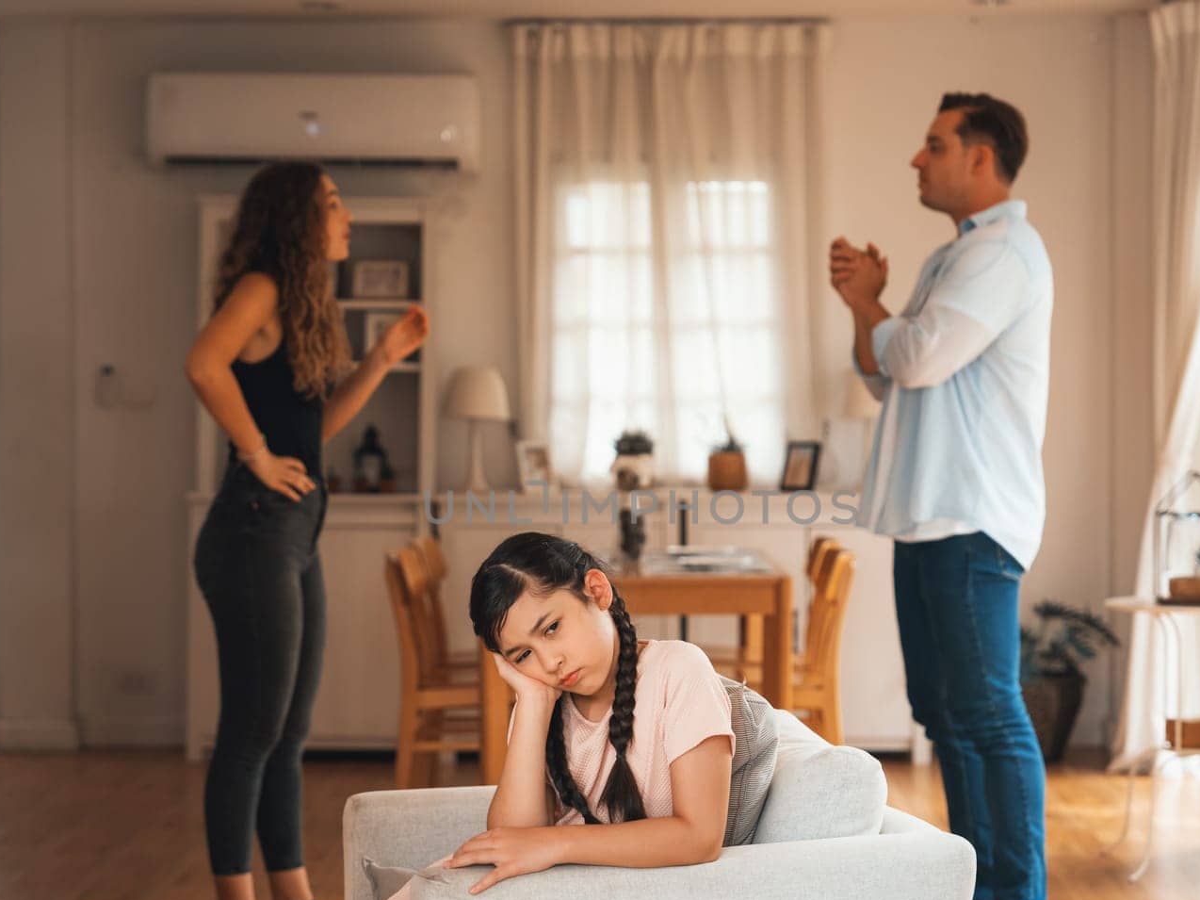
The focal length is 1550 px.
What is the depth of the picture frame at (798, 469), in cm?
564.8
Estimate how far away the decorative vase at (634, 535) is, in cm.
441.8
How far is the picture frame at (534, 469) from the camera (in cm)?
576.6
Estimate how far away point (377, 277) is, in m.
5.742
